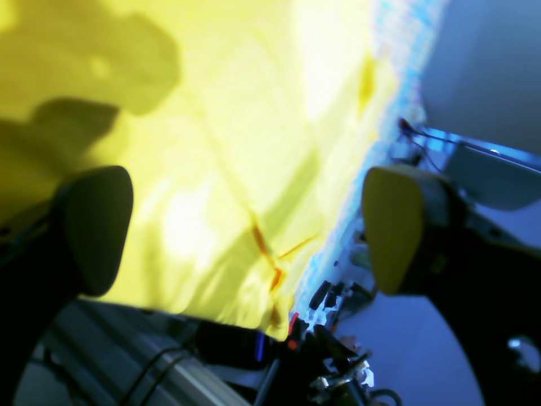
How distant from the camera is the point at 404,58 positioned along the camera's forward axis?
2.074 ft

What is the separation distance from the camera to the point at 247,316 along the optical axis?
1.436ft

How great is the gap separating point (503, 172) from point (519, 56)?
0.805 meters

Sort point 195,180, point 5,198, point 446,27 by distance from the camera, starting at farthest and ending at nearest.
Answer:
point 446,27 → point 195,180 → point 5,198

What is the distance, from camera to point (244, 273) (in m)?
0.370

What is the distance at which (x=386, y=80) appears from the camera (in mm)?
578

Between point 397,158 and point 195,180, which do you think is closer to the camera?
point 195,180

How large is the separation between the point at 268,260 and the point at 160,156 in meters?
0.268

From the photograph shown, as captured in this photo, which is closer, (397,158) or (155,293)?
(155,293)

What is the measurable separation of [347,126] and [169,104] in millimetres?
367

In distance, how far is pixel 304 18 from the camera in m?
0.258

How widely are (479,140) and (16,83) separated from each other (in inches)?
46.66

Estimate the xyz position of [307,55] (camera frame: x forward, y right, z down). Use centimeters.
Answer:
(28.8, 3.5, -13.8)

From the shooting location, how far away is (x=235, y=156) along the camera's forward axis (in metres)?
0.258

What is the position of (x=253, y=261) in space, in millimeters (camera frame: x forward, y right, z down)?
(382, -21, 74)

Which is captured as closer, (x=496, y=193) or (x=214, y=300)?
(x=214, y=300)

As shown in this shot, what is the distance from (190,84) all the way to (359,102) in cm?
37.1

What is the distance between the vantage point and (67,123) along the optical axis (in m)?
0.132

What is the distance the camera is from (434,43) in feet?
2.710

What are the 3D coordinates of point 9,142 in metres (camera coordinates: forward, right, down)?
(0.115, -0.103, -0.024)

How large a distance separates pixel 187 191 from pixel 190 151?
3.0 centimetres

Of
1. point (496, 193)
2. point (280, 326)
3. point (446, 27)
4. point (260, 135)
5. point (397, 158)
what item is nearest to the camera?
point (260, 135)

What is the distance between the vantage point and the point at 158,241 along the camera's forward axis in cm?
21.5
